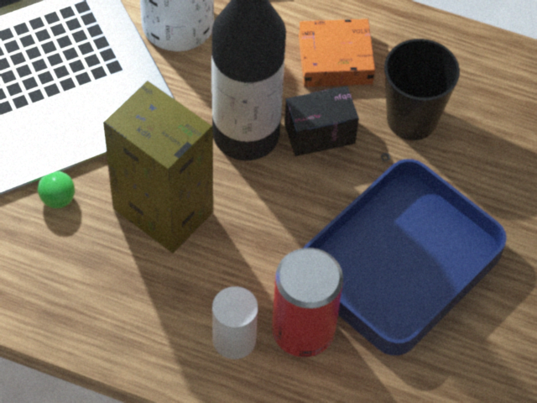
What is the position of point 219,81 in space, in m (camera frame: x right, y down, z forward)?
(-0.051, -0.124, 1.543)

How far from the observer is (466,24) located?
175.4 cm

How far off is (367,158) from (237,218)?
164 mm

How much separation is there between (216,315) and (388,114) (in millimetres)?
339

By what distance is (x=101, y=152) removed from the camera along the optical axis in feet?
5.363

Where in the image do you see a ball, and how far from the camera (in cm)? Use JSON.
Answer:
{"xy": [56, 190], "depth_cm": 157.9}

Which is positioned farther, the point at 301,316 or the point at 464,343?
the point at 464,343

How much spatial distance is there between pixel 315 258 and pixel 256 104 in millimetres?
198

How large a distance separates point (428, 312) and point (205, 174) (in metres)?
0.275

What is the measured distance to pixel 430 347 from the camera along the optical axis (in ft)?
5.048

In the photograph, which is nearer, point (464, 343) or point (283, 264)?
point (283, 264)

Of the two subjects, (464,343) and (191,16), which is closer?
(464,343)

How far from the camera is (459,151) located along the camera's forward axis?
1.663 metres

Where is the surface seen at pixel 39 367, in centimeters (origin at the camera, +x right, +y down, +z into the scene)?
(-23.7, 17.1, 153.3)

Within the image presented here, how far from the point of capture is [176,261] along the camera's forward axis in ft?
5.188

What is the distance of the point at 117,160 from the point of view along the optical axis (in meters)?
1.509

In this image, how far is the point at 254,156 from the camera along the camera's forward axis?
1.643 meters

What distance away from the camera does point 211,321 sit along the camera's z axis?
1.547 metres
